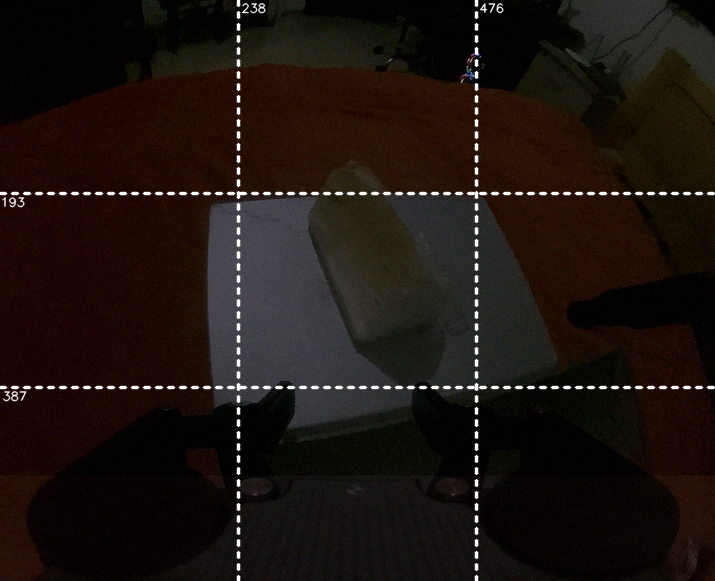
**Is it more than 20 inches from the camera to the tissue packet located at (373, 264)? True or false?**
false

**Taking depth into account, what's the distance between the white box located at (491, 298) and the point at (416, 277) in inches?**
Straight line: 5.4 inches.

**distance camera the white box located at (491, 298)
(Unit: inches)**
I'd say 13.3 inches.

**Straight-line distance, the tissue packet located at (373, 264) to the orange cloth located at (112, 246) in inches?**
Estimated: 12.0 inches.

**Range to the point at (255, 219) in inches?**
12.7 inches or so.

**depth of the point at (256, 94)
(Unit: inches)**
18.3 inches, roughly.

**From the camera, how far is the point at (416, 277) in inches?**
Around 9.6 inches.

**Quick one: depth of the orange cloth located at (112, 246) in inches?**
Depth: 11.9 inches.

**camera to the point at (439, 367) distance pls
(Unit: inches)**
Maybe 11.4 inches.

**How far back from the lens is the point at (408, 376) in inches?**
About 11.0 inches from the camera.

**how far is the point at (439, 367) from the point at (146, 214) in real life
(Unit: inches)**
My estimate is 14.6 inches.

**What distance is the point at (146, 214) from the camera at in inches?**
The point at (146, 214) sits about 13.0 inches away.

